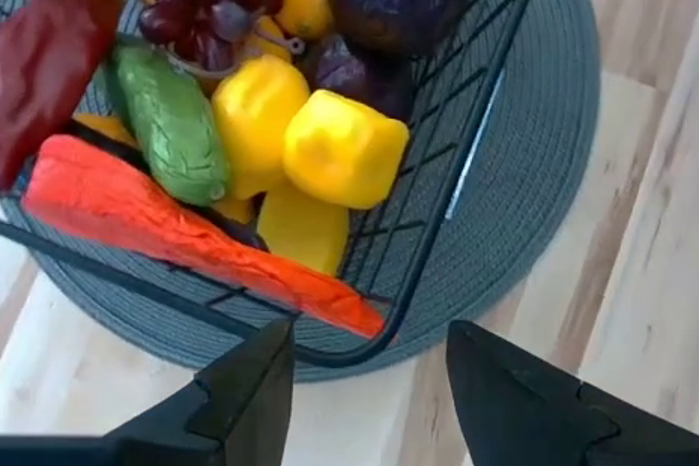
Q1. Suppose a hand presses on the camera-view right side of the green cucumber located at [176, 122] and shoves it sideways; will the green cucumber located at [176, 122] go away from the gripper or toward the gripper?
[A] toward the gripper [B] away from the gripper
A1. [B]

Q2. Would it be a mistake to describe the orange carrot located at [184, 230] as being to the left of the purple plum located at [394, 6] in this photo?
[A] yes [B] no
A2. [B]

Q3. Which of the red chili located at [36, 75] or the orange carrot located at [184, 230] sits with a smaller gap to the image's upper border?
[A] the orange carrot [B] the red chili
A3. [B]

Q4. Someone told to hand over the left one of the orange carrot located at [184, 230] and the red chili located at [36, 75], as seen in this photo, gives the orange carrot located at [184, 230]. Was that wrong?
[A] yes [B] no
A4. [A]

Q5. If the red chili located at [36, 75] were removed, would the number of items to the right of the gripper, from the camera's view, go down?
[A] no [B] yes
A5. [A]

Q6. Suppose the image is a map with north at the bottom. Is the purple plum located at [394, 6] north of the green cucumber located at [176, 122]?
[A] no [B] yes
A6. [A]

